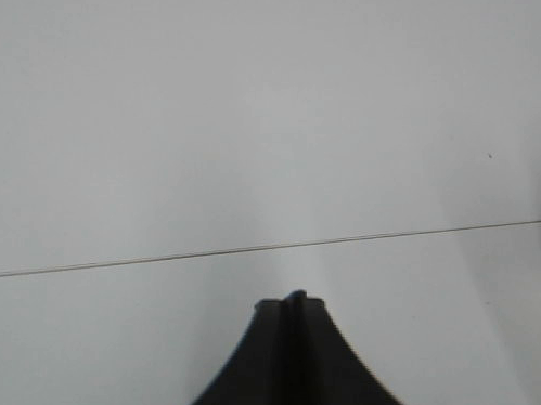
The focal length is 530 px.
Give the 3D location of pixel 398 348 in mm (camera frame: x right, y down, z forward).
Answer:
(122, 138, 507)

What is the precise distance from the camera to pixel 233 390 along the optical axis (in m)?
0.081

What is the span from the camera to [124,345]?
46.6cm

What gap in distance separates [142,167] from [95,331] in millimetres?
178

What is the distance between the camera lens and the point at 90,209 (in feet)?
1.741

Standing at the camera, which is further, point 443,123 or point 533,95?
point 533,95

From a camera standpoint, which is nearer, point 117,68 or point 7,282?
point 7,282

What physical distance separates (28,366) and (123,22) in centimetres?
42.8

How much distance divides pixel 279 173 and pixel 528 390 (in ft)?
1.075

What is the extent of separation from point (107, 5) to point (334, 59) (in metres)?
0.298

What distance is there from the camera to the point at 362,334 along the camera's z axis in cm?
50.9

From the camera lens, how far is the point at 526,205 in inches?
24.71

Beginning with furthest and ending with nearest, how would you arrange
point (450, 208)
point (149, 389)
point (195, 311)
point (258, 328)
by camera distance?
point (450, 208) > point (195, 311) > point (149, 389) > point (258, 328)

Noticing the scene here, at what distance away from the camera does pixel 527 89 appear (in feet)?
2.424

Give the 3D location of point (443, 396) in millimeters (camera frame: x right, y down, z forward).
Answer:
(159, 179, 491)

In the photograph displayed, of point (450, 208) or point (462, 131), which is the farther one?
point (462, 131)

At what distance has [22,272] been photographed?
1.598ft

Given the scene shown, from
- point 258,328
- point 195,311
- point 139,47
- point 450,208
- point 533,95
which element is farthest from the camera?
point 533,95

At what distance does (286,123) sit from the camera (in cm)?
63.3

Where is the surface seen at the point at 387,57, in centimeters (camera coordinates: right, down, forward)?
(16.0, -19.8, 72.7)

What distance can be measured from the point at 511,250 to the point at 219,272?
324mm

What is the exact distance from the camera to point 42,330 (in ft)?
1.518

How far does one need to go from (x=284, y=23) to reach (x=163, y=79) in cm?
19.9
